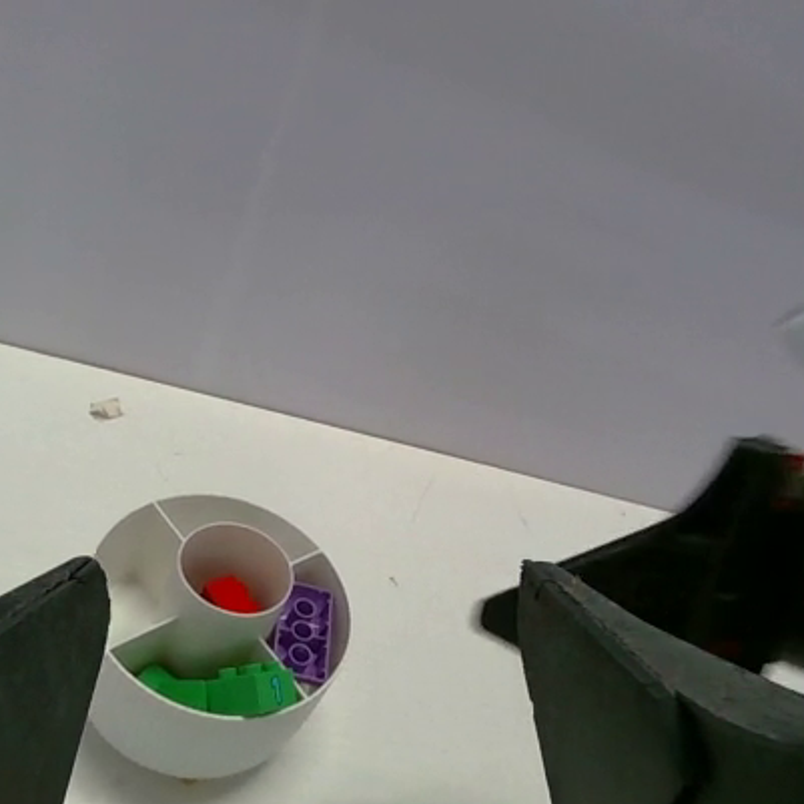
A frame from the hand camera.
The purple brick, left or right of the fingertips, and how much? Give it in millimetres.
16 mm to the left.
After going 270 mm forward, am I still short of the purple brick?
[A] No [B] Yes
A
